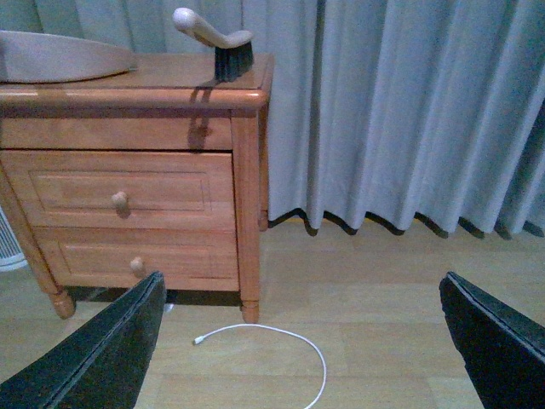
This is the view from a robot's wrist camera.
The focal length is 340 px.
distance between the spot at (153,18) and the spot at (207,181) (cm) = 45
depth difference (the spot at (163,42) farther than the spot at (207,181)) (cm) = 23
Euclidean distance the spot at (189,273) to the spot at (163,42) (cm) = 52
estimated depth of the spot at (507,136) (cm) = 81
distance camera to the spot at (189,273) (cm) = 62
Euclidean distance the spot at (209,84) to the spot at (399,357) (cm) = 64
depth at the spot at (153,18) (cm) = 73
